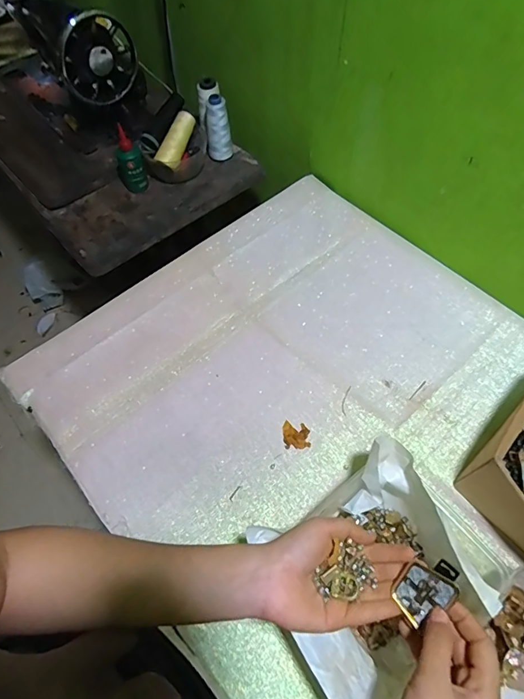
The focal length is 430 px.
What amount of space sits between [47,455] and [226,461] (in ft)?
3.113

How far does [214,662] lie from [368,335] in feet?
1.403

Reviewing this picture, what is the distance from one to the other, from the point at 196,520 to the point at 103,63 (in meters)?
0.705

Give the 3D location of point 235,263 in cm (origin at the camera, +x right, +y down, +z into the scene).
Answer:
(-4.2, -13.8, 67.7)

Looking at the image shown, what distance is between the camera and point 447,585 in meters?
0.332

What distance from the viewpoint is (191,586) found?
1.040 ft

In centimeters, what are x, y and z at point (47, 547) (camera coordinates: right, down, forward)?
(-15.7, 14.5, 31.2)

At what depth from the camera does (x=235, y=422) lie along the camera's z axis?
0.554 m

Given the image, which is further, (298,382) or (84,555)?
(298,382)

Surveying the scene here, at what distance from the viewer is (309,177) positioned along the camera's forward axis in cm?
76.3

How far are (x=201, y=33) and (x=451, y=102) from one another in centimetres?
51.3

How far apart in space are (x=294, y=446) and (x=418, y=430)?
0.158 meters

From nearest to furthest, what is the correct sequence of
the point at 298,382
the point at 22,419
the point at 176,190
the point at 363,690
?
the point at 363,690
the point at 298,382
the point at 176,190
the point at 22,419

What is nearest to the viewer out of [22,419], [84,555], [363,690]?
[84,555]

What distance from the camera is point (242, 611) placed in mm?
318

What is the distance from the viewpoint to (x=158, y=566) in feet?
1.050

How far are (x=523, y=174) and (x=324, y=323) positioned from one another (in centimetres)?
29.9

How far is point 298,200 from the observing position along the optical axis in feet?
2.431

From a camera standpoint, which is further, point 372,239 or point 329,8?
point 372,239

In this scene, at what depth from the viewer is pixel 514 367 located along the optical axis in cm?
57.4

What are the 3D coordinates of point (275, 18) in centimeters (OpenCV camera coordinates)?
(2.1, -50.2, 64.1)

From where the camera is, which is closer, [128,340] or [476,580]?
[476,580]

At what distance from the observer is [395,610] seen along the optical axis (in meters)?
0.342
